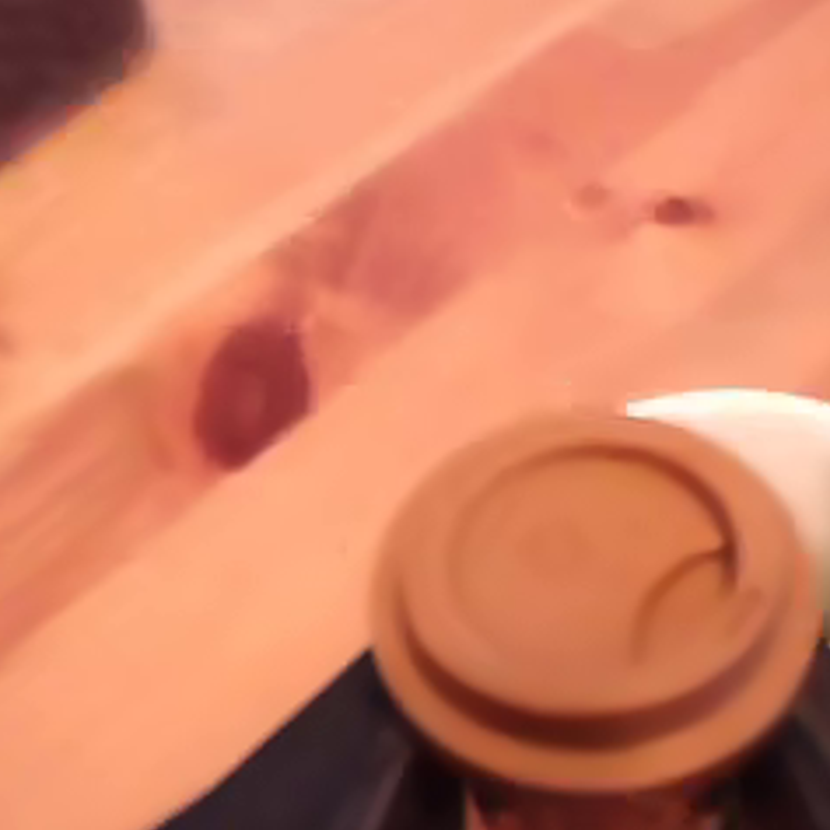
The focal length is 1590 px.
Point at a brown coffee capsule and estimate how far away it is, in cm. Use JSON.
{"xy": [593, 597], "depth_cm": 10.6}
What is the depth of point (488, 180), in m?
0.396
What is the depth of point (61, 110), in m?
0.416
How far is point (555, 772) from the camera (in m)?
0.100
